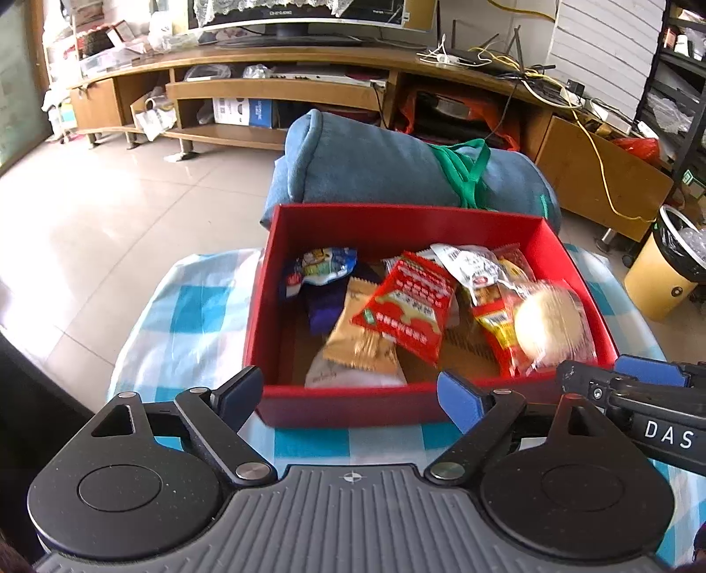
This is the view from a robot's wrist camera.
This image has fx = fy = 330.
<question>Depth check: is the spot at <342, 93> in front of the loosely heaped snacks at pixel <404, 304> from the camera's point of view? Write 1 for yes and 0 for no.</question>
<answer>0</answer>
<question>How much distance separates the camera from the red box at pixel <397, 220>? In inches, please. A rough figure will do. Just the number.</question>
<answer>12</answer>
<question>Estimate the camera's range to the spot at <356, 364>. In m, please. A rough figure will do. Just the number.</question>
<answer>0.22</answer>
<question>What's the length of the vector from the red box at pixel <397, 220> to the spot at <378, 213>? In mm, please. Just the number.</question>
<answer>21</answer>
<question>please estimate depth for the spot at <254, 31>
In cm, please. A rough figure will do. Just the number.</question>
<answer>87</answer>
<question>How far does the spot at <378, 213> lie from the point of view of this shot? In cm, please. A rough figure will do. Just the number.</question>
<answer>30</answer>
